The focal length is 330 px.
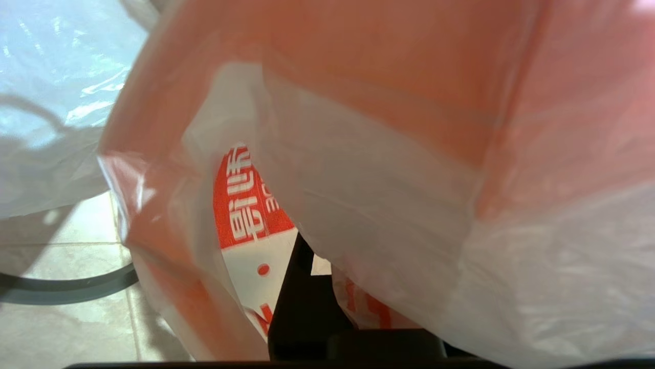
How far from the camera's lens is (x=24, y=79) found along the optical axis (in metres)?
0.201

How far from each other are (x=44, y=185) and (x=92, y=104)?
0.067m

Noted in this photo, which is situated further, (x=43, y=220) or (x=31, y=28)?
(x=43, y=220)

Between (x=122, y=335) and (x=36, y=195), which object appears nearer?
(x=36, y=195)

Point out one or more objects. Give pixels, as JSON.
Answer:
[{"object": "film", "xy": [358, 154]}]

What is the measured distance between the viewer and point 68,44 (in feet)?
0.666

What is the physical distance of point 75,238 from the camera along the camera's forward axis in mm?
340

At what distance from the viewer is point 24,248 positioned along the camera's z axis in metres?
0.334

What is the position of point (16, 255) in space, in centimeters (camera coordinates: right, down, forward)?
(-30.5, 6.9, 33.5)

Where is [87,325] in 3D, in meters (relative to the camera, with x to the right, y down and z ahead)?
(-0.270, 0.159, 0.383)

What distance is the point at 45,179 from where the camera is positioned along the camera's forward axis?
22.9 cm

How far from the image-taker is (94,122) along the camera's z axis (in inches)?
8.98

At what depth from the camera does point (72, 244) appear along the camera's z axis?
1.121 ft

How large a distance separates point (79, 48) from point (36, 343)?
0.360 m

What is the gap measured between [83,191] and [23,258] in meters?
0.164

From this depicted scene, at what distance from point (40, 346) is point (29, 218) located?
166mm

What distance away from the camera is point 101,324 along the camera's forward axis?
385 mm

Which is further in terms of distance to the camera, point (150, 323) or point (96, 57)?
point (150, 323)
